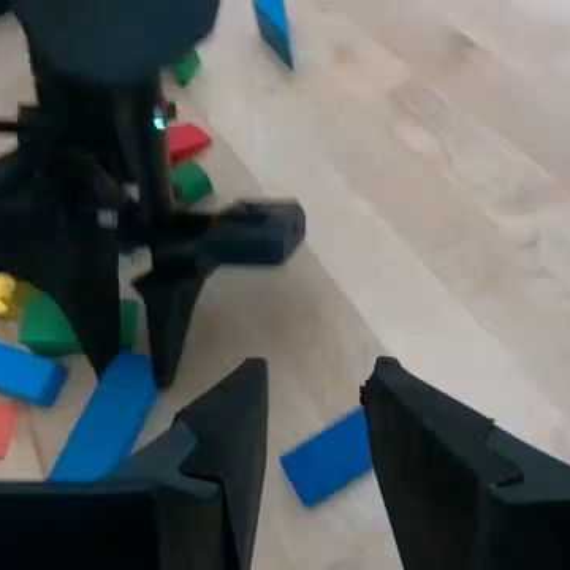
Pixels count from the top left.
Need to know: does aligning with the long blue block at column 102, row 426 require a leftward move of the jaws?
yes
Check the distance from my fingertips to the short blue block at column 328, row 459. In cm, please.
13.7 centimetres
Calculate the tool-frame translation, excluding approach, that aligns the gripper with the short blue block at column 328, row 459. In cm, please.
right by 1.3 centimetres and down by 9.9 centimetres
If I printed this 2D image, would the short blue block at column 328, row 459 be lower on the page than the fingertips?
yes
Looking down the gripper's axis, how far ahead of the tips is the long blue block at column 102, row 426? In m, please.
0.126 metres
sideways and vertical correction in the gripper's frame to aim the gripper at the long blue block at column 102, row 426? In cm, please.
left by 10.0 centimetres and down by 10.5 centimetres
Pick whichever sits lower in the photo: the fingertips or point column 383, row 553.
point column 383, row 553
